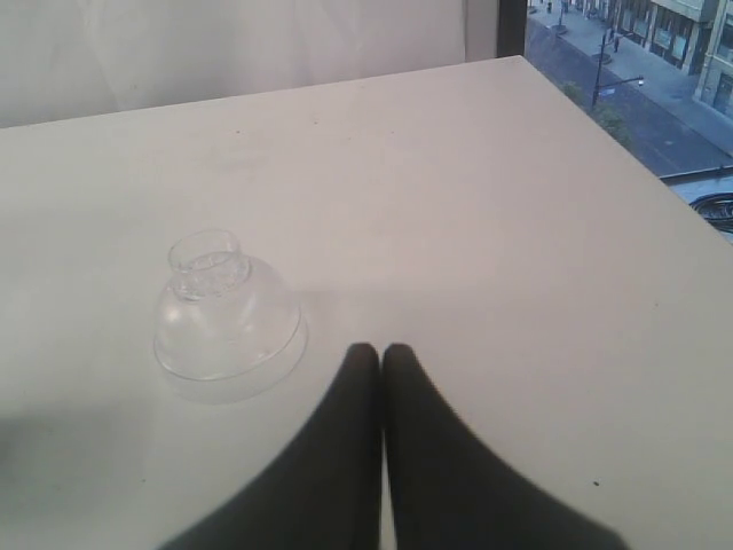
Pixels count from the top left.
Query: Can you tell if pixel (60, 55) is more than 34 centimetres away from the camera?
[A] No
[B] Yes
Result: B
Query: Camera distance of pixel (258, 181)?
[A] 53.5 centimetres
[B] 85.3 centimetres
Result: A
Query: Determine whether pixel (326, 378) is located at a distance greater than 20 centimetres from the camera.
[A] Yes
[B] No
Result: A
